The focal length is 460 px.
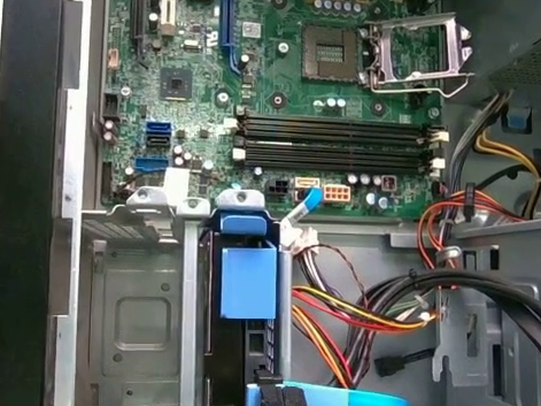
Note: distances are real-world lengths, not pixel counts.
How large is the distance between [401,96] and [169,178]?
0.629ft

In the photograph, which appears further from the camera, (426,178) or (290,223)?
(426,178)

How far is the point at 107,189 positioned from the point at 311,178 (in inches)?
5.41

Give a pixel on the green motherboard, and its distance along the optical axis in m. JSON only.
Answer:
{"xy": [280, 66], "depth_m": 0.332}

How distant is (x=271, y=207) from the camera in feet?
1.033

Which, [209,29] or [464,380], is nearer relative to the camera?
[464,380]

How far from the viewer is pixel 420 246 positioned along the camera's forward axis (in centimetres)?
31.9

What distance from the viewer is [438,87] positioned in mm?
341

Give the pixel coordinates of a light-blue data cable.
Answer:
(366, 403)

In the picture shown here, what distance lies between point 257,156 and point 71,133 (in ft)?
0.561

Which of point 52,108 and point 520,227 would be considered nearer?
point 52,108

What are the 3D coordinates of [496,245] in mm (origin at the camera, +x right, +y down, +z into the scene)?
(138, 26, 282)

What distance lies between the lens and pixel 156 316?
0.303 metres

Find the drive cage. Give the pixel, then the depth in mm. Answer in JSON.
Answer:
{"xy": [137, 297], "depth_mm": 303}

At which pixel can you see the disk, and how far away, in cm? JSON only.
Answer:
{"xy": [248, 282], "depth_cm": 16.6}

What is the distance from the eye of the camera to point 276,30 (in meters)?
0.335

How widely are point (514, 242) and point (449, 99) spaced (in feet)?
0.449

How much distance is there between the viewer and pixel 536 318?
235mm

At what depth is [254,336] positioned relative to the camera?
6.58 inches

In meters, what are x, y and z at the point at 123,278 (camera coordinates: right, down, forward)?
(-0.100, 0.052, 0.303)

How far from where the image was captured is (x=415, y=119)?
0.345 m
